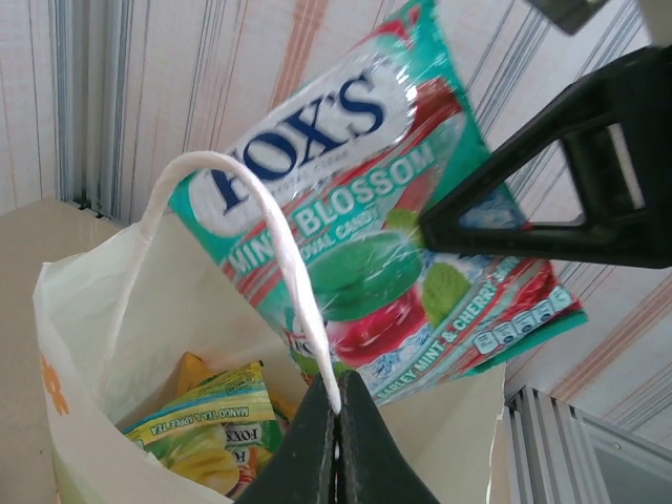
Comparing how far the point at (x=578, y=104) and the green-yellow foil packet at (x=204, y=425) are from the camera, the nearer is the point at (x=578, y=104).
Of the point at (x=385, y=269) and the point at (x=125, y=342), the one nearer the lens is the point at (x=385, y=269).
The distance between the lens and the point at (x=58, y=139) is fifty-five centimetres.
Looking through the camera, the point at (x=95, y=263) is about nineteen centimetres away.
